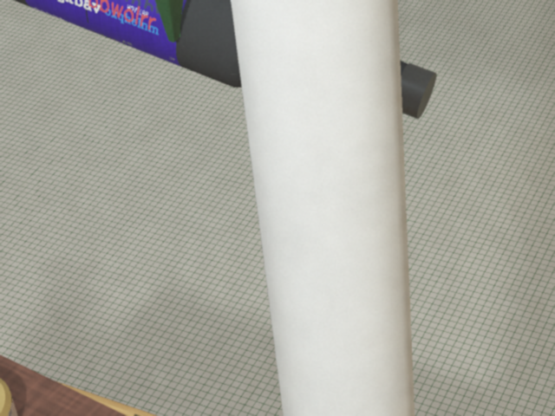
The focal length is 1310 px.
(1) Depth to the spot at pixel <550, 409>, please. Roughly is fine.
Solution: 84 inches
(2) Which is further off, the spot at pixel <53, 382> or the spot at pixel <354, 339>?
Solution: the spot at pixel <53, 382>
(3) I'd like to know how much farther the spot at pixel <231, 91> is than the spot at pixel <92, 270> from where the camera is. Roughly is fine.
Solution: 17 inches
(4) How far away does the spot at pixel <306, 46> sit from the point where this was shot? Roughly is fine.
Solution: 18 inches
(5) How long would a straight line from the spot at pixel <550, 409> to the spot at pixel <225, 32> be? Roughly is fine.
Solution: 59 inches
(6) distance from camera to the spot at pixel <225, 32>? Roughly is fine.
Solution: 31 inches
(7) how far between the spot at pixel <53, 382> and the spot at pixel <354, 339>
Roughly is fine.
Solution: 24 inches
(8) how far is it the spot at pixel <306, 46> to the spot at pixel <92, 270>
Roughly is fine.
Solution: 82 inches
